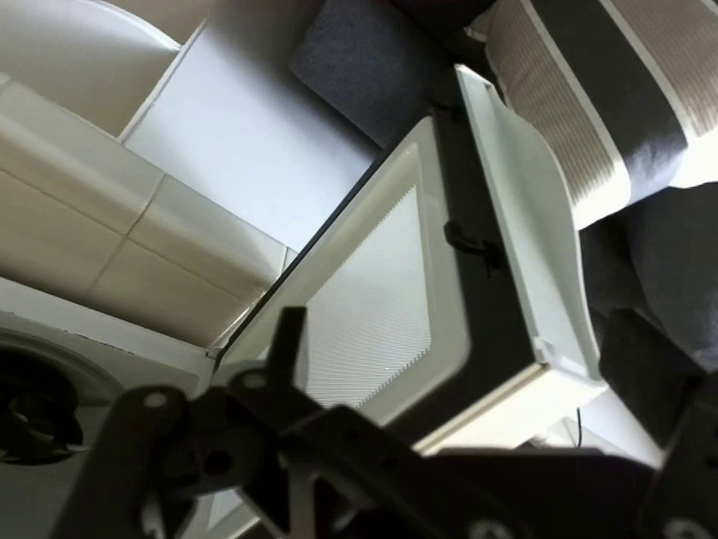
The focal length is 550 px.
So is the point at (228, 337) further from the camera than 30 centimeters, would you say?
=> Yes.
